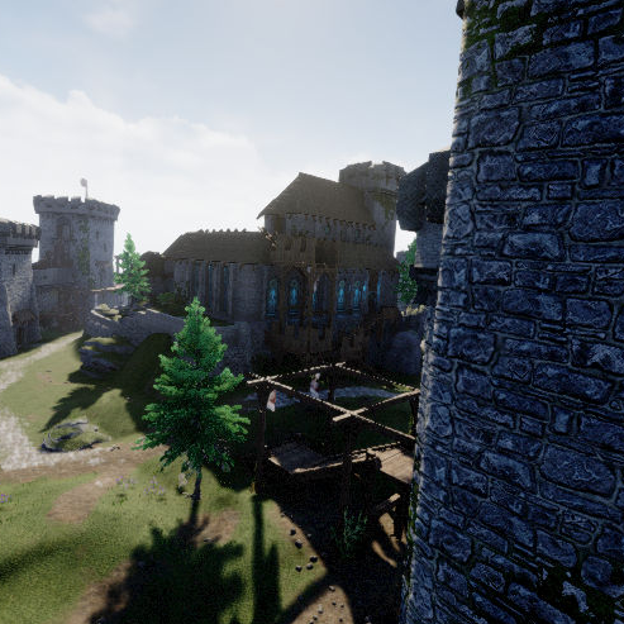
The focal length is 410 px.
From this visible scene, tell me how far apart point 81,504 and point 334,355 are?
85.2 feet

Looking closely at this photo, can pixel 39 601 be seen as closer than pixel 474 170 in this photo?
No

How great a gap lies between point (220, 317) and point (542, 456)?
38.1 m

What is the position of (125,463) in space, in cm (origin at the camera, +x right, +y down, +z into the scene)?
(-1239, 1002, 2663)

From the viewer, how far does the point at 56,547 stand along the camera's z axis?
1848 cm

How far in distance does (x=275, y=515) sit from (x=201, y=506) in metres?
4.17

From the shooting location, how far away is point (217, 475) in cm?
2478

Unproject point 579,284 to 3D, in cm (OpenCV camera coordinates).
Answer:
(383, -41, 600)

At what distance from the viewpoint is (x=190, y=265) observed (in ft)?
152

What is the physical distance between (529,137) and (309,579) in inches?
718

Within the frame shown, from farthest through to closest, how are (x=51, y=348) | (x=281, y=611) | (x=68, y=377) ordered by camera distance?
1. (x=51, y=348)
2. (x=68, y=377)
3. (x=281, y=611)

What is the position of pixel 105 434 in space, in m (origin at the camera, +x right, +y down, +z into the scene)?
(-16.18, 9.54, 31.24)

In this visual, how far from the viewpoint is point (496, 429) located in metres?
6.91

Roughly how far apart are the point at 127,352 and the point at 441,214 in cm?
4393

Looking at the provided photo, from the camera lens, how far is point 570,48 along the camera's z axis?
19.4 feet

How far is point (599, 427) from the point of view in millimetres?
5936

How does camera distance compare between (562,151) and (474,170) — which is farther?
(474,170)

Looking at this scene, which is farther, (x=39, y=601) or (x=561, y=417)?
(x=39, y=601)

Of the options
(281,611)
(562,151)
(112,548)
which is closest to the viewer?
(562,151)

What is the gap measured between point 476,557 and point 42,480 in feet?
87.5

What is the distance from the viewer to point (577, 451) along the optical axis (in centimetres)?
613

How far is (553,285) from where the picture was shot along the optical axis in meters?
6.22

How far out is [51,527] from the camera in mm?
19416
